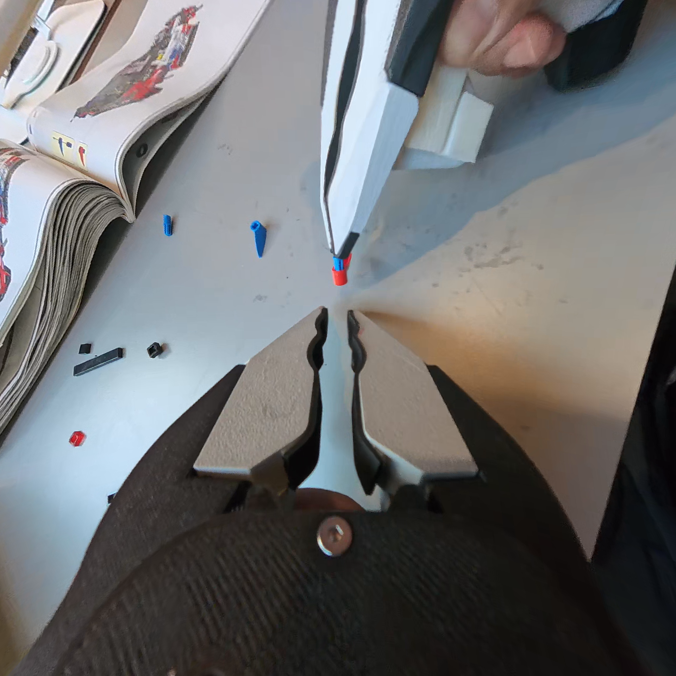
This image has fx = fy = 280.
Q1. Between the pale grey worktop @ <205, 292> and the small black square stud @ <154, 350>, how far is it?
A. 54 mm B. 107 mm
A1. A

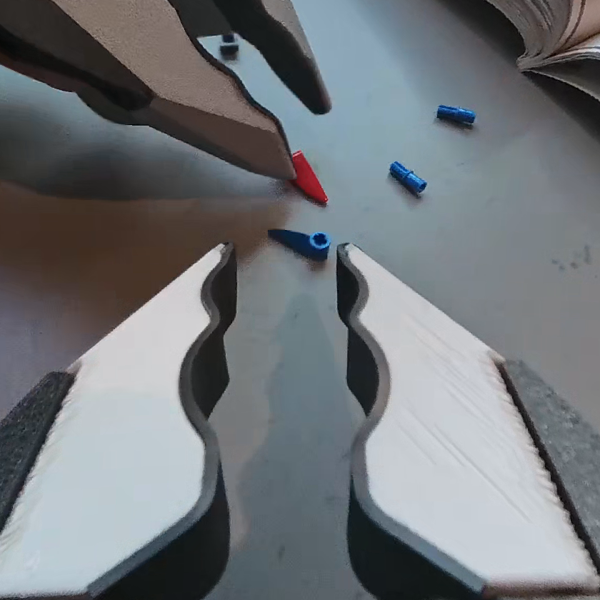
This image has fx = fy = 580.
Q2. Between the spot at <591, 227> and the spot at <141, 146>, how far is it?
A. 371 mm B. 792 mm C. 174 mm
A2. C

